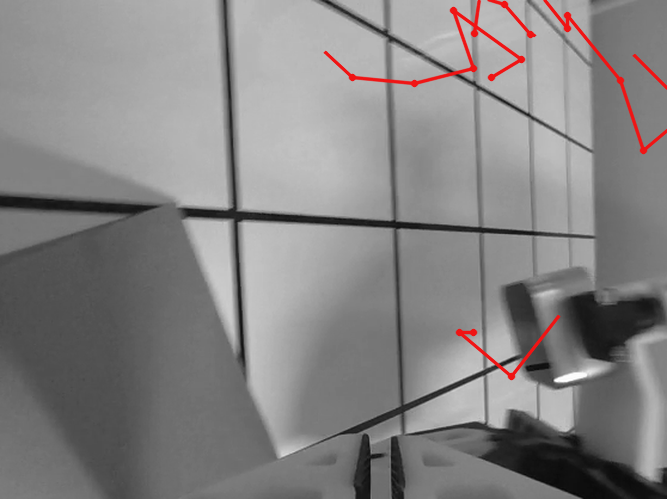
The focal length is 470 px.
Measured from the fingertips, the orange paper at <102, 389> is ten centimetres away.
